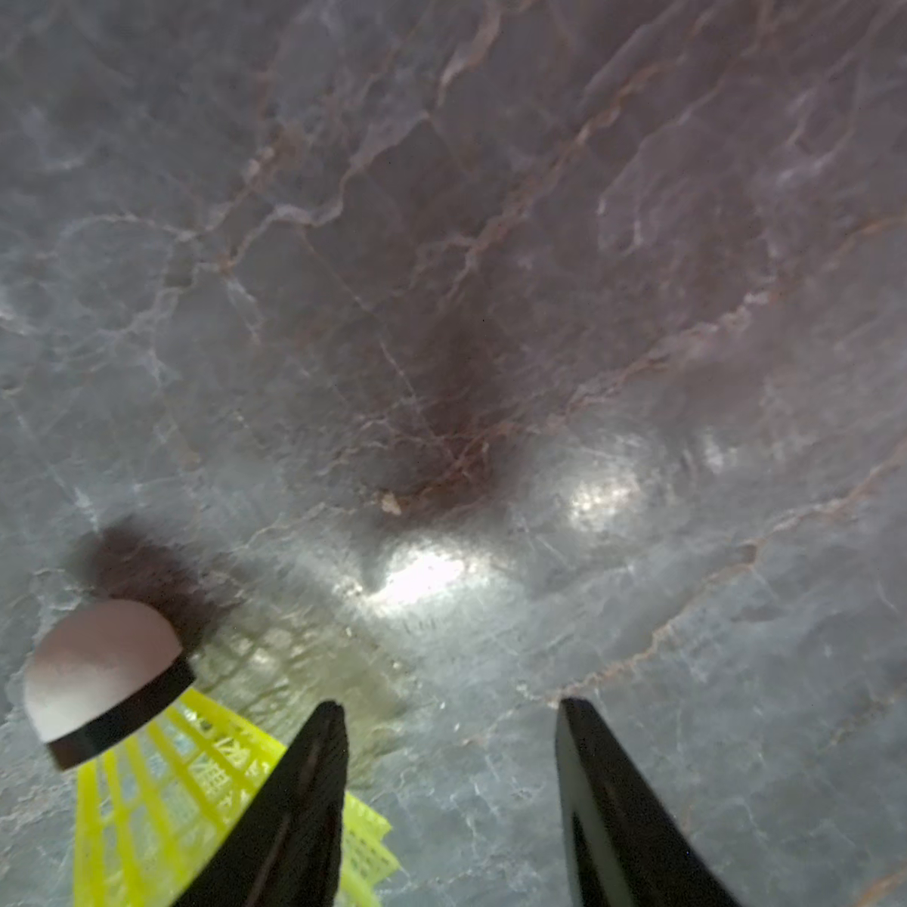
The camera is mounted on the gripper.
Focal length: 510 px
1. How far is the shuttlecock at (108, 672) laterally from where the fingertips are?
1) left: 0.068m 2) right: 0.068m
1
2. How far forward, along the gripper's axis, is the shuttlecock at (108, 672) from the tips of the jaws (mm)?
8mm.
